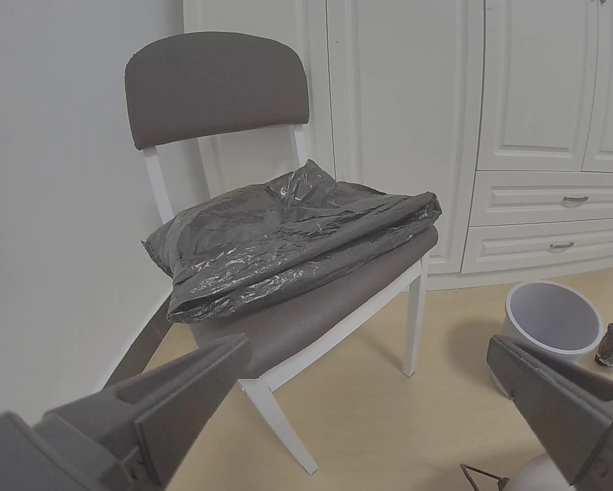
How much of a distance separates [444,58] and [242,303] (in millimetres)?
674

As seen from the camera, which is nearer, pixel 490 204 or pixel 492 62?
pixel 492 62

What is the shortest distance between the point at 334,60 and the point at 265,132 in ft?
0.864

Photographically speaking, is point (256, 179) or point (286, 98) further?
point (256, 179)

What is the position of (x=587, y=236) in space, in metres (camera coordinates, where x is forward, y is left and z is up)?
(0.613, -1.015, -0.004)

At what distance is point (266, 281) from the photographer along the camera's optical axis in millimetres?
262

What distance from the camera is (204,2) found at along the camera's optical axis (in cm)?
51.5

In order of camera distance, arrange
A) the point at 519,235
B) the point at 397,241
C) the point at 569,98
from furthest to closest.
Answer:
the point at 519,235
the point at 569,98
the point at 397,241

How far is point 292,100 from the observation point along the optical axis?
0.550 metres

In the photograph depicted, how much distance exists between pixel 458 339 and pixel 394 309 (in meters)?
0.230

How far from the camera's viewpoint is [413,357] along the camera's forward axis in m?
0.579

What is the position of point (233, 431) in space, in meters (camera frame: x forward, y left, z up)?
(0.575, 0.192, -0.445)

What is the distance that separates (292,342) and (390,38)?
658 millimetres

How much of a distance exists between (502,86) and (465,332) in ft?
2.355

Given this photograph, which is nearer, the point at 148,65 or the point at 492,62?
the point at 148,65

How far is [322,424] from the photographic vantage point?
1.848 feet

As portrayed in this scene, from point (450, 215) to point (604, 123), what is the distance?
61.8 centimetres

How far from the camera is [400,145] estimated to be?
24.43 inches

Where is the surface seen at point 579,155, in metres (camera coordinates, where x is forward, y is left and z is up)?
(0.491, -0.826, 0.255)

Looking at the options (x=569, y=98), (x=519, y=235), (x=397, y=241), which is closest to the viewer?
(x=397, y=241)

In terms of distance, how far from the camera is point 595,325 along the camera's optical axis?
0.333m

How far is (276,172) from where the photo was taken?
0.734 metres

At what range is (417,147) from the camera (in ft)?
2.012
